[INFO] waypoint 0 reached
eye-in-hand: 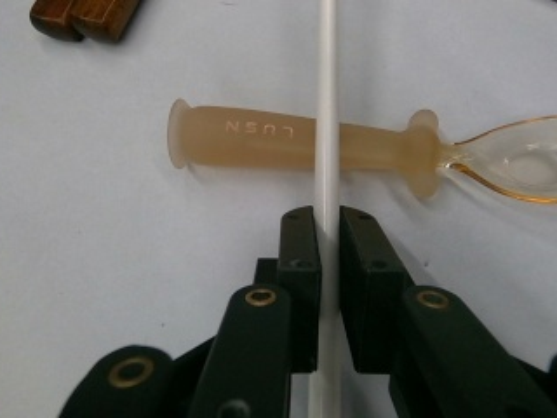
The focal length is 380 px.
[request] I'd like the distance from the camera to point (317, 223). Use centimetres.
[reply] 9.4
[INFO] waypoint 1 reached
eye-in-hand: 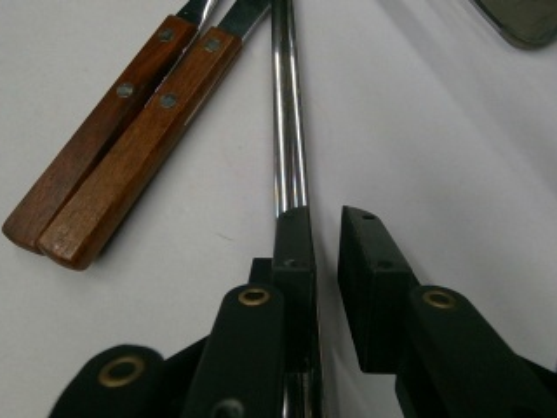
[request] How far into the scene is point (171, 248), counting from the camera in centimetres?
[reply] 12.4
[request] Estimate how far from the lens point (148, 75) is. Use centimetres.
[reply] 13.4
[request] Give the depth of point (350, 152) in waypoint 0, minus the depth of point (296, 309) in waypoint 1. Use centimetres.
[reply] 3.4
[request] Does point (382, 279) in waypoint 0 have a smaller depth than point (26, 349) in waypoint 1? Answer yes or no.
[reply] Yes.
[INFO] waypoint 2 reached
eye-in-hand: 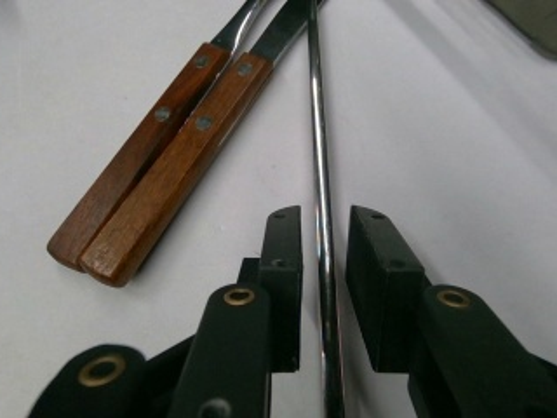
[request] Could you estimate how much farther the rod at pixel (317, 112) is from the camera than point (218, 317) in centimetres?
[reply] 7.4
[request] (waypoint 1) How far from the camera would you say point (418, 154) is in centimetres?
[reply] 12.7
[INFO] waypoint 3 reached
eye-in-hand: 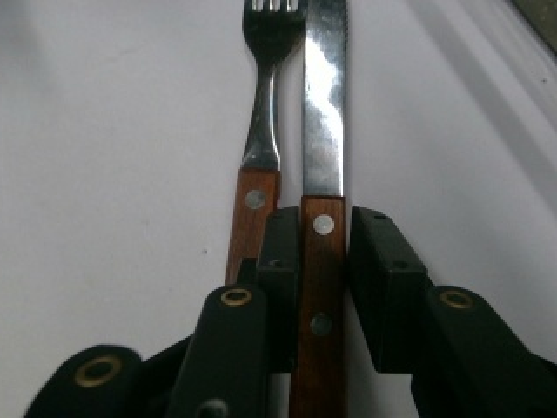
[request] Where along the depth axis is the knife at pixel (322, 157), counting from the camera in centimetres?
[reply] 10.2
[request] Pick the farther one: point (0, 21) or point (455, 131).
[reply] point (0, 21)
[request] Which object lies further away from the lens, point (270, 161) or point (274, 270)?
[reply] point (270, 161)
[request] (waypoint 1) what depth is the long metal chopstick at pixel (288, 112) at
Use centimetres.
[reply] 13.4
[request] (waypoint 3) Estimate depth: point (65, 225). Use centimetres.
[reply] 12.3
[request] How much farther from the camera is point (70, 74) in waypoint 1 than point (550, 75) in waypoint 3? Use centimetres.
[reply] 2.6
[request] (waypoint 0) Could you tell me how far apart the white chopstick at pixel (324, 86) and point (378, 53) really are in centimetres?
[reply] 3.1
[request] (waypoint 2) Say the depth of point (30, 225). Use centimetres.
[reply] 14.0
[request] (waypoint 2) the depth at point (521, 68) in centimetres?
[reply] 13.7
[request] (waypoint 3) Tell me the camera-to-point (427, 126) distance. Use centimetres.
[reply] 12.3
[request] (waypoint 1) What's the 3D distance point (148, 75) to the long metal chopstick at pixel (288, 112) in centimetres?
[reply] 5.1
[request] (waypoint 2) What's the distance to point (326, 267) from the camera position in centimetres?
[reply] 9.8
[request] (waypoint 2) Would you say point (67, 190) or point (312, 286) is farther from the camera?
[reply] point (67, 190)
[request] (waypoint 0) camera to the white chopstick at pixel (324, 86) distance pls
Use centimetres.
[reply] 11.4
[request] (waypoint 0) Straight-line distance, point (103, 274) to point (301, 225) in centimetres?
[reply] 6.5
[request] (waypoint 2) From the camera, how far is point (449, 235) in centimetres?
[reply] 11.7
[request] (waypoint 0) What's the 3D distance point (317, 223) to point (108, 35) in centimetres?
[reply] 10.2
